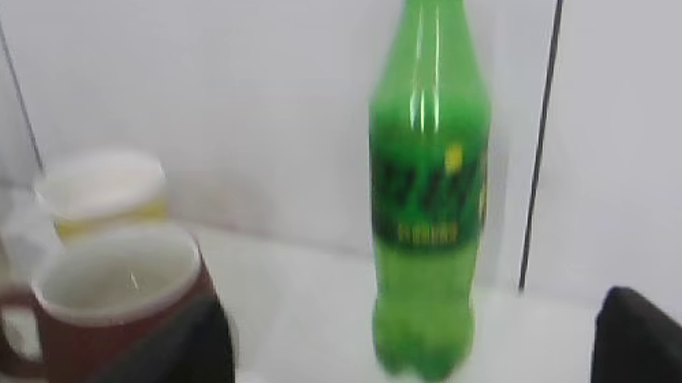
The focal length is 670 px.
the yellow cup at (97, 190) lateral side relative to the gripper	left
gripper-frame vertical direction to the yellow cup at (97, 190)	down
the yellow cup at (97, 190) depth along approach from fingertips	14.1 inches
